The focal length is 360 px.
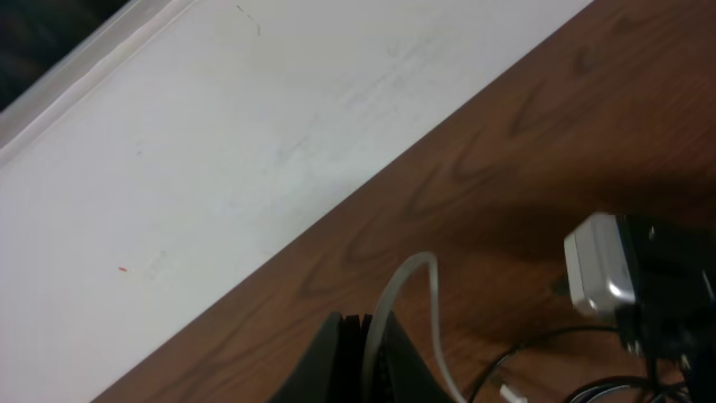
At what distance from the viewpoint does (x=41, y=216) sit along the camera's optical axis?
1.382 ft

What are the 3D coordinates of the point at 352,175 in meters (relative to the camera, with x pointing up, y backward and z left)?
(0.043, -0.591, 0.013)

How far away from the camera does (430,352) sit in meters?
0.427

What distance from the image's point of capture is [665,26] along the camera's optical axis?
0.509 meters

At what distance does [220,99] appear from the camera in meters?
0.429

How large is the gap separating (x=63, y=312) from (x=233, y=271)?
23.5 cm

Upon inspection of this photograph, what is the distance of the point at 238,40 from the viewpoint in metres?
0.399

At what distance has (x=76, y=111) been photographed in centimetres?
37.3

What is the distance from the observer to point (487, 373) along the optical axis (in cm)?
38.8

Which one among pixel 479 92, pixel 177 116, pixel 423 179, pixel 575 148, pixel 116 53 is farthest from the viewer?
pixel 479 92

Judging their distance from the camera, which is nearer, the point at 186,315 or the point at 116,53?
the point at 116,53

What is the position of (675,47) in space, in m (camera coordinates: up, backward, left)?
(0.208, -0.486, -0.424)

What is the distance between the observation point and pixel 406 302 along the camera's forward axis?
472 millimetres

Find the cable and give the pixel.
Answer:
[434, 287]

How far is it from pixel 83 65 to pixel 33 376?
0.511 m

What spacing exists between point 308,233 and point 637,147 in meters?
0.476

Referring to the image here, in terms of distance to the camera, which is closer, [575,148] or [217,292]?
[575,148]

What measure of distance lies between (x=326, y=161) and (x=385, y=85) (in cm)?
14.1
